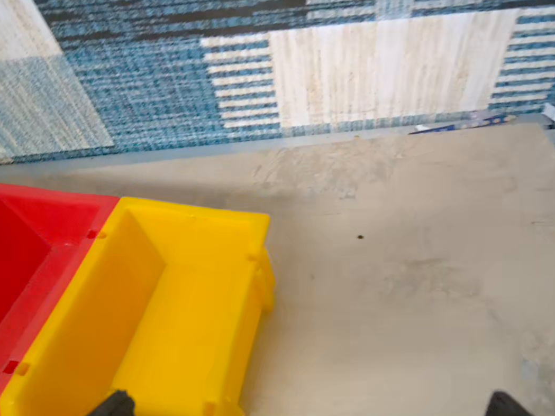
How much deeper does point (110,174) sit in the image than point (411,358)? Around 16.5 cm, I think.
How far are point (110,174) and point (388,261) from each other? Best guess: 31.8 cm.
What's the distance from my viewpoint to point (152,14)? 36.2 cm or so.
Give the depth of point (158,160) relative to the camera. About 42.8 cm from the camera.
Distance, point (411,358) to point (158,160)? Estimated: 33.0 cm.
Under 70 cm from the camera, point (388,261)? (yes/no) yes
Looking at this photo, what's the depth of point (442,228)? 32.4 cm from the camera.
